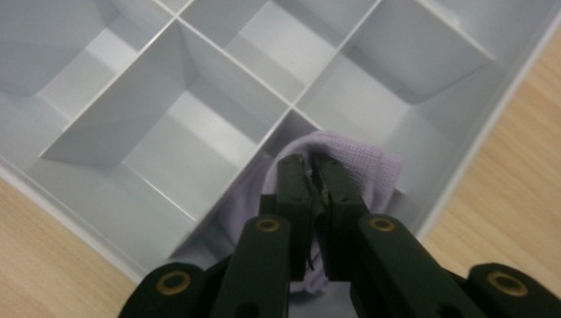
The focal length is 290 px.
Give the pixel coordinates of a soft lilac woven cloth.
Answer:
[371,174]

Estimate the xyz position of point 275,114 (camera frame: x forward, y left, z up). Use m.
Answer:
(0.139, 0.002, 0.021)

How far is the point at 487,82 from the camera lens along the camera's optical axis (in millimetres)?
123

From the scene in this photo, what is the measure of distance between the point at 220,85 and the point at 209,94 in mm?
13

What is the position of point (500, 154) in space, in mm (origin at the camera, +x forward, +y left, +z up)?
(187, -145, 3)

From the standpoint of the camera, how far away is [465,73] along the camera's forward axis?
0.146 metres

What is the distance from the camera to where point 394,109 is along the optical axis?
0.181 meters

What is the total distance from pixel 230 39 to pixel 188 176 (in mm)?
87

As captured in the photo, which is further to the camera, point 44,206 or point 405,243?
point 44,206

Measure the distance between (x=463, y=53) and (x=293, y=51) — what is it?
0.302ft

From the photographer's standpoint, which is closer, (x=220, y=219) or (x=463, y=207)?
(x=220, y=219)

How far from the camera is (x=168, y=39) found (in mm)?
123

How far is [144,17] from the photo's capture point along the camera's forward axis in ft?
0.481

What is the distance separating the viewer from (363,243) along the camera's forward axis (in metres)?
0.065

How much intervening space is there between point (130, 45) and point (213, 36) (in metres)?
0.055

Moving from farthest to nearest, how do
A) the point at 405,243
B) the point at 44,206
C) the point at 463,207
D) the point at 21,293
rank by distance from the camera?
the point at 463,207 > the point at 21,293 > the point at 44,206 > the point at 405,243

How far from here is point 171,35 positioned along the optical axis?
123 mm

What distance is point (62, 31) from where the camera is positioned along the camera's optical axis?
14.9 cm
